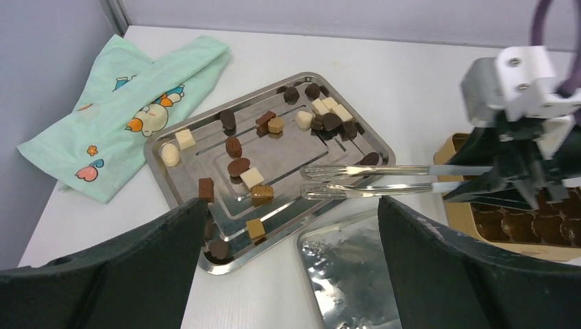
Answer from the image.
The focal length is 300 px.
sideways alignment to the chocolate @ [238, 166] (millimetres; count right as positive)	-83
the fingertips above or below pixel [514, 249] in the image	above
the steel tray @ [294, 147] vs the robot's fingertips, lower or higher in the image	higher
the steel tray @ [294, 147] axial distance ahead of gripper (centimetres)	26
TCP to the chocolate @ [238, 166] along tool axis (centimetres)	21
